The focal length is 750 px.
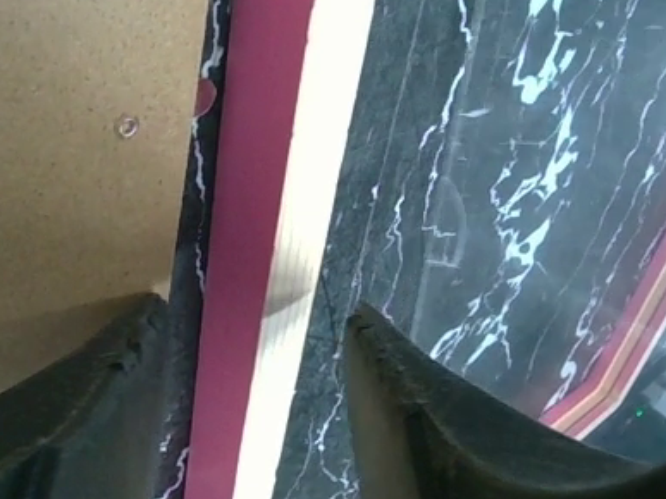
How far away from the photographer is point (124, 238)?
133mm

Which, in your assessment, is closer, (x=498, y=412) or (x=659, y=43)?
(x=498, y=412)

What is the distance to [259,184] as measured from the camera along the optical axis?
139mm

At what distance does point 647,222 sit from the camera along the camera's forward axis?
0.384 meters

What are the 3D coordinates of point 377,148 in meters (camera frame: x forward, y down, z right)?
(0.181, -0.024, 0.010)

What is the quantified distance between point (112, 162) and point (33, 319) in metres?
0.032

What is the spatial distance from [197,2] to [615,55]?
0.577ft

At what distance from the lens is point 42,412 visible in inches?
3.29

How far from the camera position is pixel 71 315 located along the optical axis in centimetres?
13.5

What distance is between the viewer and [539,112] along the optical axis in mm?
232

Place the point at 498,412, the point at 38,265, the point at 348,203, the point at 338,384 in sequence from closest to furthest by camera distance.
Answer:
the point at 498,412, the point at 38,265, the point at 348,203, the point at 338,384

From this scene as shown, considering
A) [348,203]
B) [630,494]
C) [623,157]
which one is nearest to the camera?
[630,494]

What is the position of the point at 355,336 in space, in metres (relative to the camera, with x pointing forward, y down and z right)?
(0.126, 0.014, 0.003)

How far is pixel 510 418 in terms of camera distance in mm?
88

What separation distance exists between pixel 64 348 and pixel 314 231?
0.053 m

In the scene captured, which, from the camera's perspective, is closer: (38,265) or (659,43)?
(38,265)

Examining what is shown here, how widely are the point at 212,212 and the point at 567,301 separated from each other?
0.253m

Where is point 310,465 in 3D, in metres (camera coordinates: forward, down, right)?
(0.258, 0.074, -0.008)

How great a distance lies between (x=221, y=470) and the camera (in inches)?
7.39

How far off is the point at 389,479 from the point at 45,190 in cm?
6.9

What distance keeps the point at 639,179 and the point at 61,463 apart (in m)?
0.317

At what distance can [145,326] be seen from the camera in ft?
0.394

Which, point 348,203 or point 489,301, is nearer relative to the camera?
point 348,203
